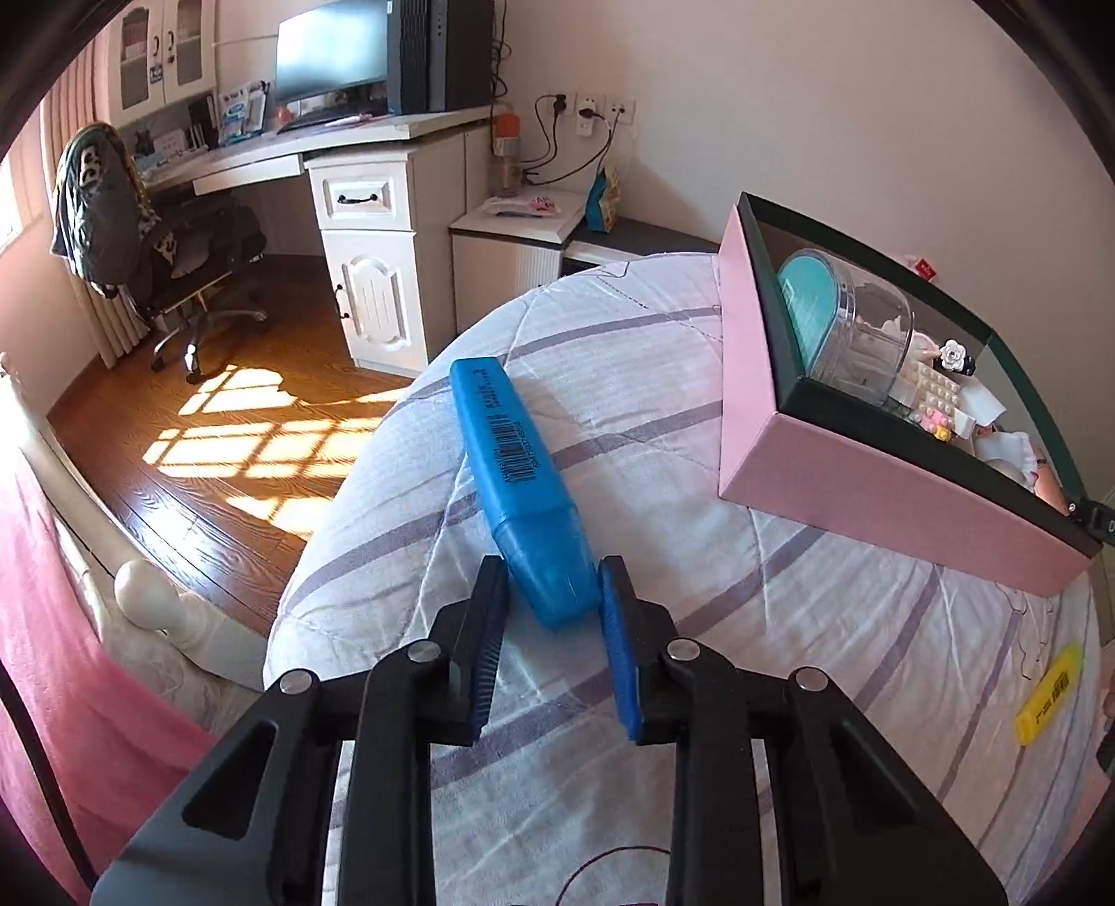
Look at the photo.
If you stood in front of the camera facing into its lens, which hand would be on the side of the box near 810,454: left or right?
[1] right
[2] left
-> 2
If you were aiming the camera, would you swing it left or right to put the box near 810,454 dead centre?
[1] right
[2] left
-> 1
